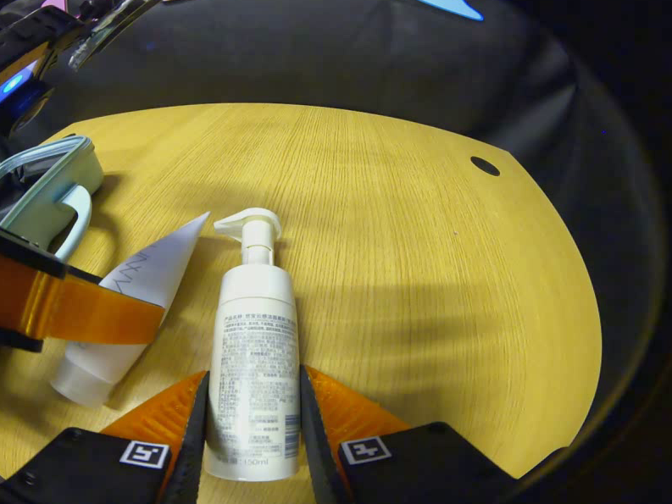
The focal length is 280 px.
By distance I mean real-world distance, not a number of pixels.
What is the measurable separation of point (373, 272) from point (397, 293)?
0.083 feet

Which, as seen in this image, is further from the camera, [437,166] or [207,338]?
[437,166]

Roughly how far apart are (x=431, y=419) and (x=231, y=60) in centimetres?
63.6

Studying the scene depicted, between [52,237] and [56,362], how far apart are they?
0.136 meters

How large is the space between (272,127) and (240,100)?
184 millimetres

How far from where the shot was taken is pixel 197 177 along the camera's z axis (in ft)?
0.820

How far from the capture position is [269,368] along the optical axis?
0.105m

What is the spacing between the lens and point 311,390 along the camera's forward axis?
0.109 m

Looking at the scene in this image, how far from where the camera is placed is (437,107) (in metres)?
0.458

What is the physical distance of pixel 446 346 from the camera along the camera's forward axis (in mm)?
166

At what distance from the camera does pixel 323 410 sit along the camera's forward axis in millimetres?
95

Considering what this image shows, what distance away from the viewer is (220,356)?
10.7 cm

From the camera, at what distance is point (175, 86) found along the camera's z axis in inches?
15.65

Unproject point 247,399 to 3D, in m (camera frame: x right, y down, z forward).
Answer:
(-0.033, 0.070, 0.093)

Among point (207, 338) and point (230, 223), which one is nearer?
point (207, 338)

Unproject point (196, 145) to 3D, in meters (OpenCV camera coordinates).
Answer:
(-0.179, -0.169, 0.304)
